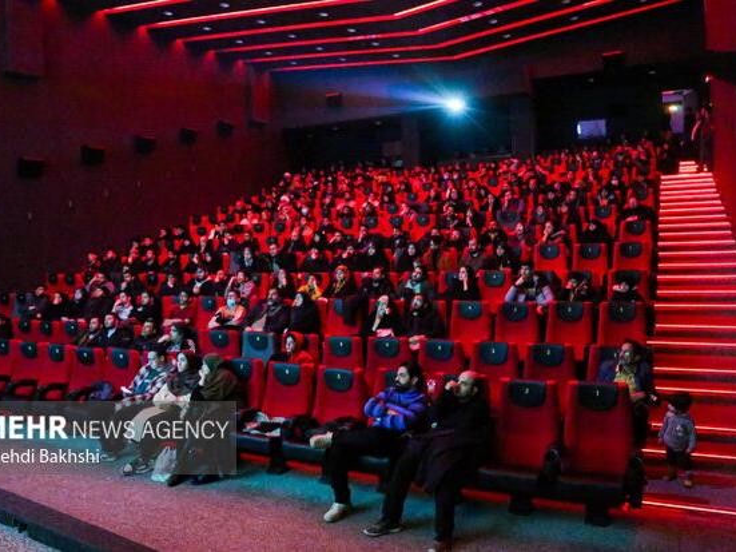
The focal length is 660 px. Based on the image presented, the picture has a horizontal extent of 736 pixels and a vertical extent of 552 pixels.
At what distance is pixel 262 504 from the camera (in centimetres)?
348

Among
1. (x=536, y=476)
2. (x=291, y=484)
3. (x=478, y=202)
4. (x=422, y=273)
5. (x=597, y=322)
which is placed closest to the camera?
(x=536, y=476)

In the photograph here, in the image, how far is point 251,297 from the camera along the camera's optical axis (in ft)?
21.6

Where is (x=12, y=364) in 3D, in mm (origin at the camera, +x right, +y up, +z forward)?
(-3217, -798, 5913)

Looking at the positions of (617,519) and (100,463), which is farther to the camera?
(100,463)

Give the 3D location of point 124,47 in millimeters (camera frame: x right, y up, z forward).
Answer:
(-4012, 3769, 10815)

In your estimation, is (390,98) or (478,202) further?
(390,98)

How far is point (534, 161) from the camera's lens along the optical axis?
500 inches

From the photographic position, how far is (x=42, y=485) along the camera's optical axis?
12.7 ft

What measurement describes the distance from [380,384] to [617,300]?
2019mm

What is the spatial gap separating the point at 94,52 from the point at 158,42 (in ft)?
5.03

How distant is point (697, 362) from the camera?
4620 millimetres

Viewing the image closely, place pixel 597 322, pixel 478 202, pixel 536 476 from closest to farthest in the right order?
pixel 536 476, pixel 597 322, pixel 478 202

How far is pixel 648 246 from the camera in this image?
5910 millimetres

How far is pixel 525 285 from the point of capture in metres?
5.42

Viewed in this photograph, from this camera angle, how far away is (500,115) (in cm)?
1598

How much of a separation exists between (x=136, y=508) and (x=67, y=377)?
7.81 feet

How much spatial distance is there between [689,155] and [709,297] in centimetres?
829

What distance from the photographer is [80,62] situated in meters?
9.99

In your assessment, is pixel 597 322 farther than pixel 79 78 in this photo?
No

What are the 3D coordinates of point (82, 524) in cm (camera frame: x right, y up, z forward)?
(-115, -100, 262)

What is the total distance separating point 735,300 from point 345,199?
655 cm

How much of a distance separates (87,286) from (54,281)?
1.52 meters
